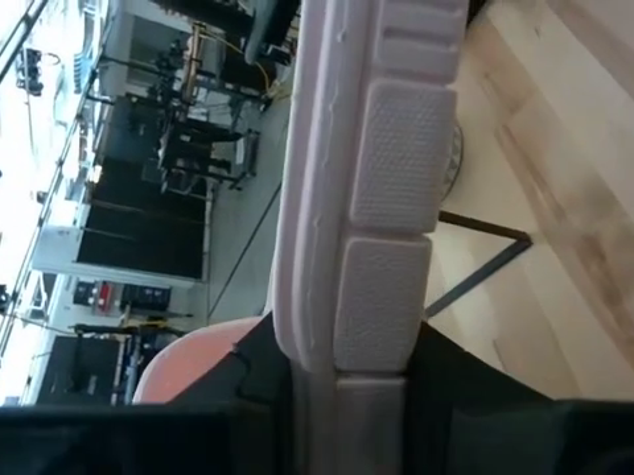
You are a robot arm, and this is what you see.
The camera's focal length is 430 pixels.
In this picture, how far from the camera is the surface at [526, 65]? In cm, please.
It's about 41.0 cm away.

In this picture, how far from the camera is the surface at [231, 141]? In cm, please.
It's about 469.9 cm away.

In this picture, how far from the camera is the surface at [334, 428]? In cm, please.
It's about 7.3 cm away.

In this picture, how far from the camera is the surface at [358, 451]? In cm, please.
It's about 7.4 cm away.

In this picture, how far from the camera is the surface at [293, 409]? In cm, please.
It's about 7.1 cm away.

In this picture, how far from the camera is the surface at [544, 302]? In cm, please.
It's about 35.0 cm away.

